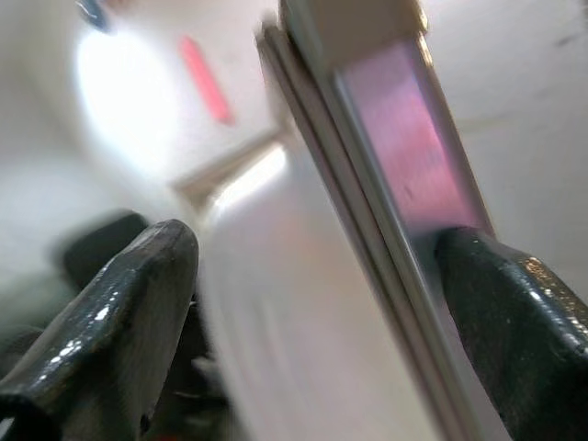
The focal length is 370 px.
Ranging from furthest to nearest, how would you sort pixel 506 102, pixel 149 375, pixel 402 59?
pixel 506 102 > pixel 402 59 > pixel 149 375

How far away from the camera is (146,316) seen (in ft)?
0.219

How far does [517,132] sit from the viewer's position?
2.677ft

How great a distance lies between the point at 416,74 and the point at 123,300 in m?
0.087

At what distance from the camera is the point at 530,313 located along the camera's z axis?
0.064 metres

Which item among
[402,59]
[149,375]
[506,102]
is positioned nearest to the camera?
[149,375]

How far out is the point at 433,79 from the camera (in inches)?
3.95

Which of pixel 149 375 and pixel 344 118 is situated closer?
pixel 149 375

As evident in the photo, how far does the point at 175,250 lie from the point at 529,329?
0.229 ft

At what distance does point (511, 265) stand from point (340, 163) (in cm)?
5.0

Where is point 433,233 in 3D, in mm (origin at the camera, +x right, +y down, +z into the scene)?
(36, 4, 97)

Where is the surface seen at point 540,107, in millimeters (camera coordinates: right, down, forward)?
(525, -232, 791)

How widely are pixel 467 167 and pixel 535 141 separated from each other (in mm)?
866

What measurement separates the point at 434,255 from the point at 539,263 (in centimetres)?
3.0

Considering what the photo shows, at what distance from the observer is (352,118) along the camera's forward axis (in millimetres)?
97

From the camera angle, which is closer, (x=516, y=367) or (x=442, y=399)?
(x=516, y=367)

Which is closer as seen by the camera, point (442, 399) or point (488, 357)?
point (488, 357)

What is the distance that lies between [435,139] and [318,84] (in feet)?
0.113

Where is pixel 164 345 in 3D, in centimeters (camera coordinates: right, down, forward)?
(-2.6, 2.6, 7.4)

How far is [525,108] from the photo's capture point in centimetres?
80.2

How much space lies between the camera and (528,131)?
31.84 inches

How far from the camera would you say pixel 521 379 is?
6.6 centimetres

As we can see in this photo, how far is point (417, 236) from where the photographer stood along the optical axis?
98mm
